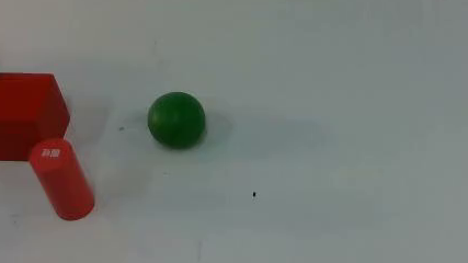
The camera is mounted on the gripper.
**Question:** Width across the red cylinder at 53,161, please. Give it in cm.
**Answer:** Maybe 2.7 cm.

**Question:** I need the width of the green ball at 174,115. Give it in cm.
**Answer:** 4.2 cm or so.

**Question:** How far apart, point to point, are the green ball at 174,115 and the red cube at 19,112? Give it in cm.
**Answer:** That's roughly 11.2 cm.

